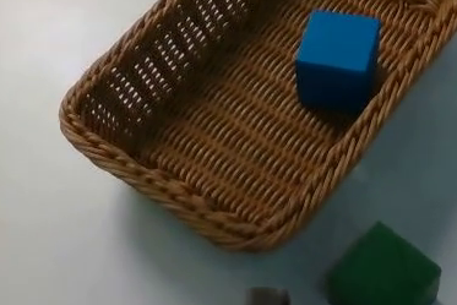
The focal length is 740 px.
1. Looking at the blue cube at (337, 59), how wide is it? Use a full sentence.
Side to side, the width of the blue cube at (337, 59) is about 5.4 cm.
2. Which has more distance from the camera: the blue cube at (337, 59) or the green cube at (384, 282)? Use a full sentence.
Looking at the green cube at (384, 282) and the blue cube at (337, 59), the one further back is the blue cube.
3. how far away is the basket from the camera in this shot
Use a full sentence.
The z-distance from the camera to the basket is 45.4 cm.
